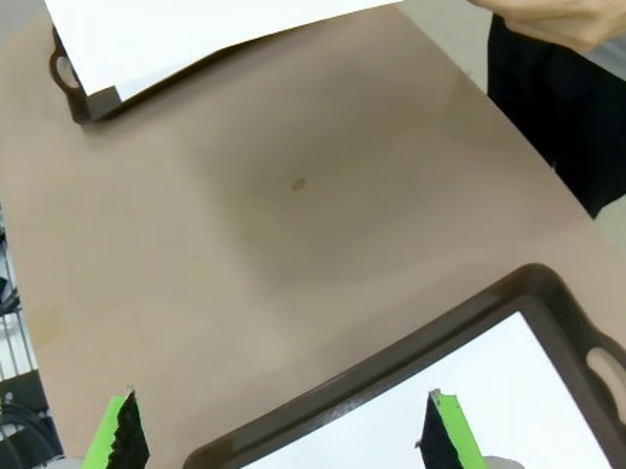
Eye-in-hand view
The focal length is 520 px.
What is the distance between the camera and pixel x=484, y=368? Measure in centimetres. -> 38.8 centimetres
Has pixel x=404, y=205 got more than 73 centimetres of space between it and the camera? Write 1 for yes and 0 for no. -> 0
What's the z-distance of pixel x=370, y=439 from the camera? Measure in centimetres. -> 38.3 centimetres
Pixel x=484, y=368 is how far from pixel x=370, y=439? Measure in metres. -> 0.106 metres
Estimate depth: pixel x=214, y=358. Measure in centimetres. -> 43.5 centimetres
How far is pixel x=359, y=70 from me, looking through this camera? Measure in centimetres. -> 52.6 centimetres
